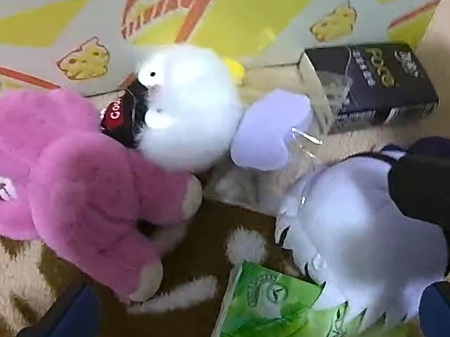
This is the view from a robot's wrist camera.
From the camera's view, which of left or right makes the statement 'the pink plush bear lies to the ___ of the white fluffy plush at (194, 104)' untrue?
right

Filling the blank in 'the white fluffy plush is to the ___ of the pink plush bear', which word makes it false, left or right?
left

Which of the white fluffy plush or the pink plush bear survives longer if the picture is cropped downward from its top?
the pink plush bear

